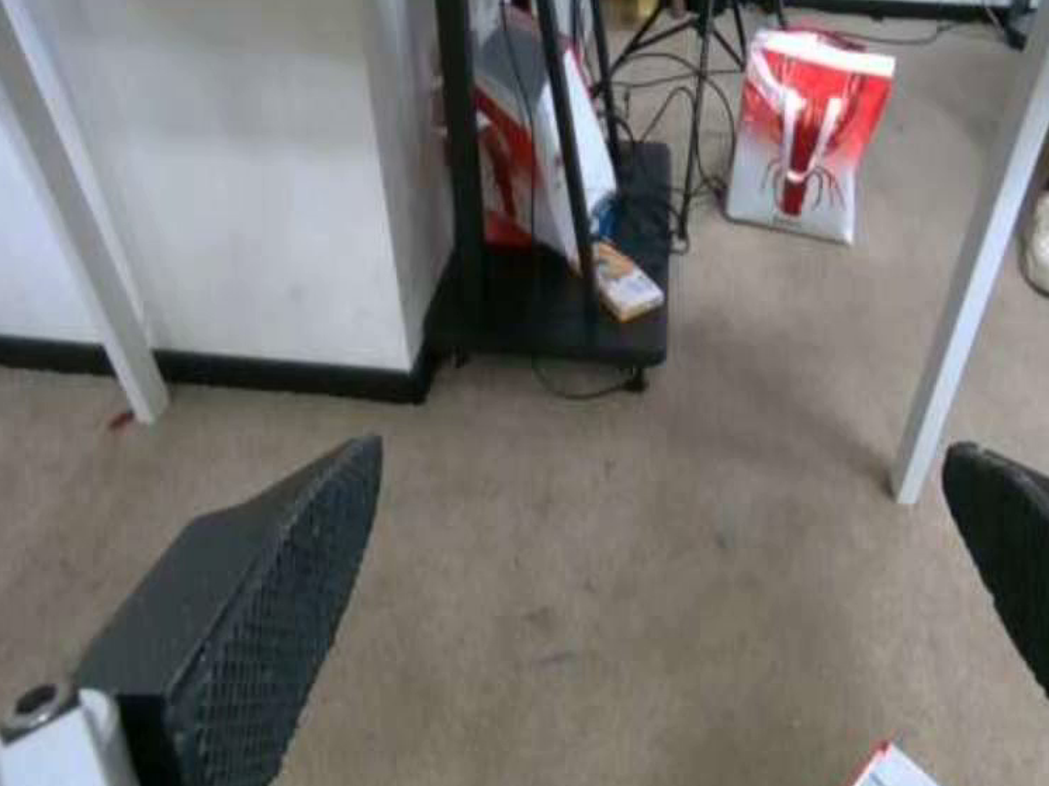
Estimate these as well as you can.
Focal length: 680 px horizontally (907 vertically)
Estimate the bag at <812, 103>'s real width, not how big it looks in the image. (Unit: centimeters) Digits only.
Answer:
25.9
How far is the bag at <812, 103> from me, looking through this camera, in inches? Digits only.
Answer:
53.9
